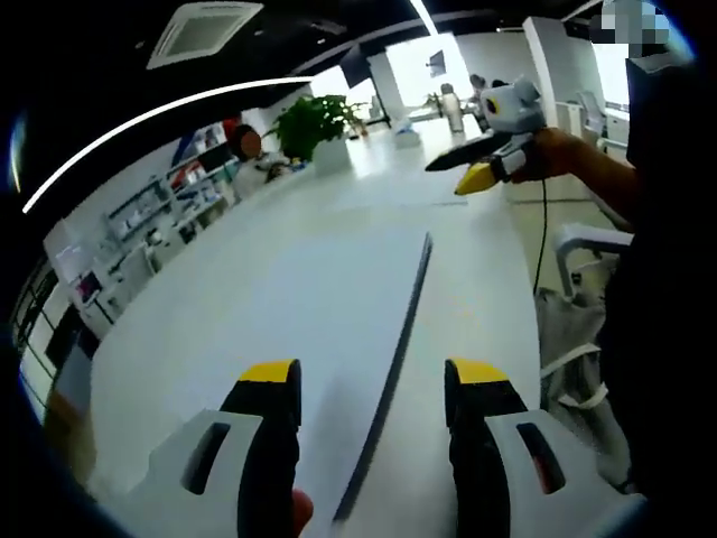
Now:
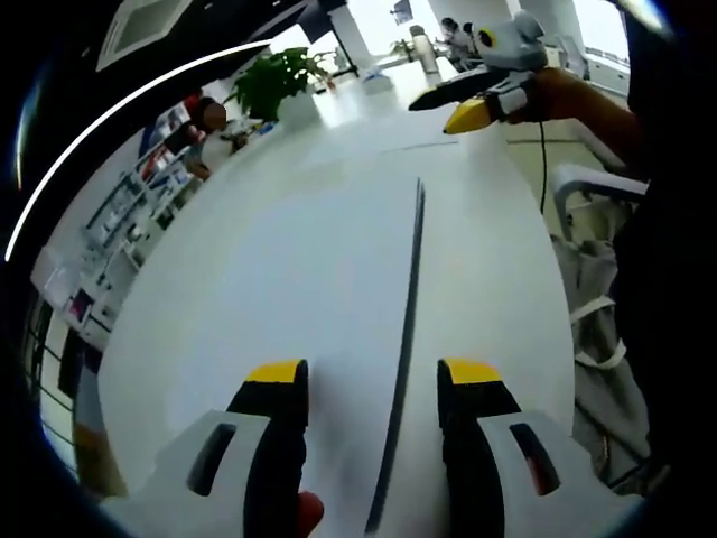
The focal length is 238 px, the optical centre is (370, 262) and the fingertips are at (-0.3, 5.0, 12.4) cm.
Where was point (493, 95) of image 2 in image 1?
[497, 158]
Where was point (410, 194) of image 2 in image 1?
[418, 245]
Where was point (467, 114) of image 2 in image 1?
[475, 176]
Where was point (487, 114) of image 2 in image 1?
[492, 176]
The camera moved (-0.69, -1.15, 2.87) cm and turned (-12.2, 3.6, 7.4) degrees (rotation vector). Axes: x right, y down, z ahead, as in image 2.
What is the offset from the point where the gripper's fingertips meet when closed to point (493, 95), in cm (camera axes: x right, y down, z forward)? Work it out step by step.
Same point in image 1: (497, 158)
Lens distortion: too large to triangulate
Estimated depth ≈ 15.9 cm
Right of the camera ≈ 11.5 cm
Down from the camera ≈ -15.6 cm
Offset = (right, down, depth) - fingertips = (11.5, -15.6, 15.9) - (-0.3, 5.0, 12.4) = (11.8, -20.6, 3.5) cm
If I closed now, would that point be between the fingertips? no
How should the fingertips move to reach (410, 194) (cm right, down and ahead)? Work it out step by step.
Same point in image 1: (418, 245)
Lens distortion: small
Without the rotation = (418, 245) rotated by (12.2, -3.6, -7.4) degrees = (398, 188)
Disparity in x = 398 - 410 = -12 px
Pixels from centre = 398 - 370 = 28 px
Depth = (focal length * move right - pixels from centre * move ahead) / disparity = (238 * (-0.69) - 28 * 2.87) / (-12) = (-164.22 - 80.36) / (-12) = -244.58 / (-12) = 20.4 cm
Right of the camera ≈ 3.6 cm
Down from the camera ≈ -6.0 cm
Offset = (right, down, depth) - fingertips = (3.6, -6.0, 20.4) - (-0.3, 5.0, 12.4) = (3.9, -11.0, 8.0) cm
If I closed now, would that point be between the fingertips? no
